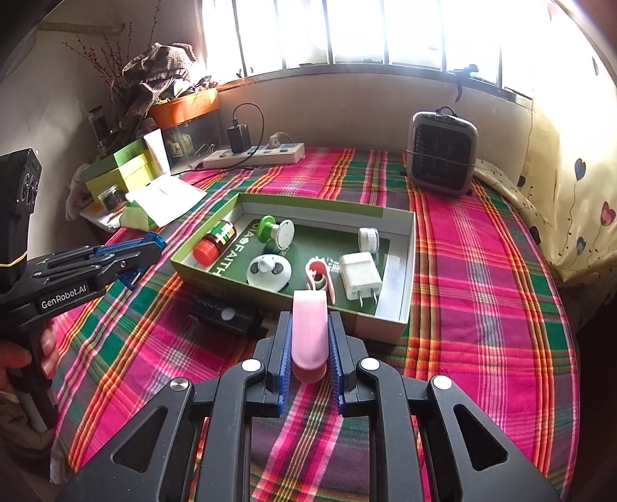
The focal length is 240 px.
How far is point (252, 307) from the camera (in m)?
0.199
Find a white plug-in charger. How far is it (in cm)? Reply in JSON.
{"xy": [361, 277], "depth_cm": 20.8}
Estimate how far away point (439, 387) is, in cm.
6.2
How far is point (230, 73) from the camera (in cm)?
56.3
